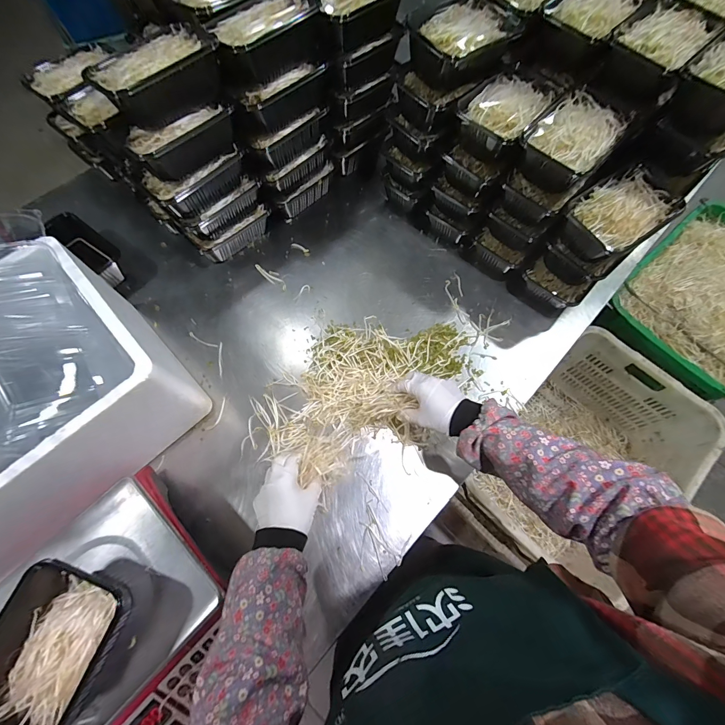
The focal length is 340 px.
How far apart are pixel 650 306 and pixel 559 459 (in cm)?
89.6

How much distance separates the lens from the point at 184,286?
0.736 m

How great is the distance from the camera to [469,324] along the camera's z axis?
0.699 meters

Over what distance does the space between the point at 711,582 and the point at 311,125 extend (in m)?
0.827

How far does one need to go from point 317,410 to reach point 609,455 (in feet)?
3.305

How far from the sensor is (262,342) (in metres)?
0.684

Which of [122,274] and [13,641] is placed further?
[122,274]

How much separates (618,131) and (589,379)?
2.518ft

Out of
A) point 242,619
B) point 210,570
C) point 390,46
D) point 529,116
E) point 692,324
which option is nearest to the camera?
point 242,619

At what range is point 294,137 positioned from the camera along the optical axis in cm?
65.8

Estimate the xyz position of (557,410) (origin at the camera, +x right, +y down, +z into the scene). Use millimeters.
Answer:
(663, 164, 1173)

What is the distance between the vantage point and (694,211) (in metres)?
1.100

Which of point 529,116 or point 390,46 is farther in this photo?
point 390,46

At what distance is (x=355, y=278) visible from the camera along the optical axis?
0.741 meters

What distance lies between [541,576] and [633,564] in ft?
0.268

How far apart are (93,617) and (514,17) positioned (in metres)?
1.027

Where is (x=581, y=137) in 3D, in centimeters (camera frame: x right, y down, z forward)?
(33.2, -34.0, 52.5)

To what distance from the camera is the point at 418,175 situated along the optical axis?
0.709 meters

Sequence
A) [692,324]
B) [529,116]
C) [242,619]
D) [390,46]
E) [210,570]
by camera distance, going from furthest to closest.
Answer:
[692,324] > [390,46] > [529,116] > [210,570] > [242,619]

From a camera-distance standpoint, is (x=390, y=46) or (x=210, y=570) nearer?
(x=210, y=570)

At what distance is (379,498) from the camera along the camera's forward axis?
1.881 feet

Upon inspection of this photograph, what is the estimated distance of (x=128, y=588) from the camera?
1.395 ft

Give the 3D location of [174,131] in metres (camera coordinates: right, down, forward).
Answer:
(-0.290, -0.356, 0.536)
